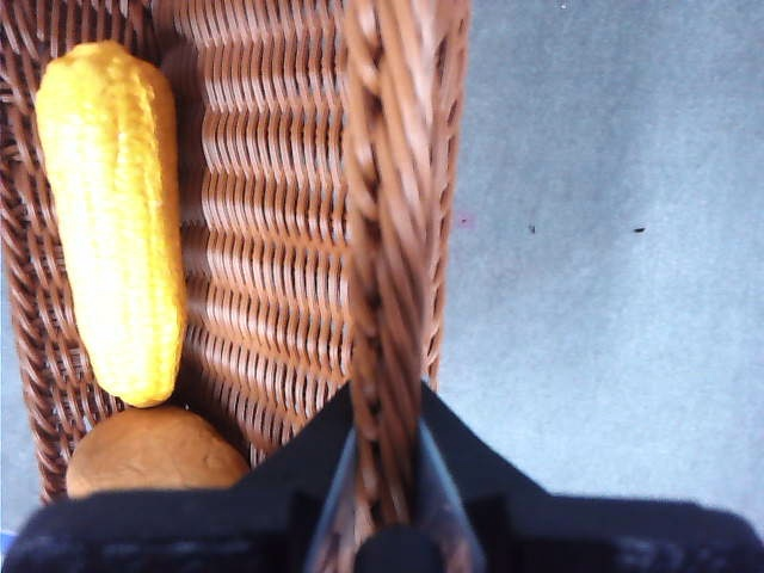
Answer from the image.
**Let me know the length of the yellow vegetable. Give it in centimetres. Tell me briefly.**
About 13.6 centimeters.

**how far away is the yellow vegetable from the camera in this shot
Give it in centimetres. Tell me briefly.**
It's 18.5 centimeters away.

